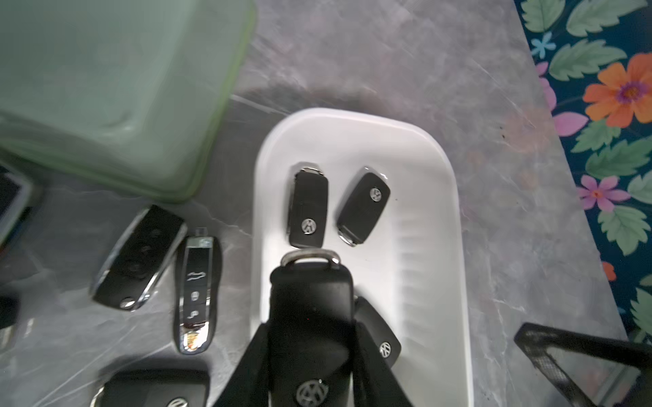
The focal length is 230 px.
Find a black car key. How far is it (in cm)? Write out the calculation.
Pixel: (365, 204)
Endpoints: (344, 240), (381, 179)
Size in pixels = √((381 - 344)² + (240 - 179)²) = 71 px
Real size ≈ 6.7 cm
Distance = focal length × real size / size in pixels = 230 × 6.7 / 71 = 21.7 cm
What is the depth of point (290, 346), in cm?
7.7
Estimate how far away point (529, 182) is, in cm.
33.4
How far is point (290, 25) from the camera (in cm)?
23.1
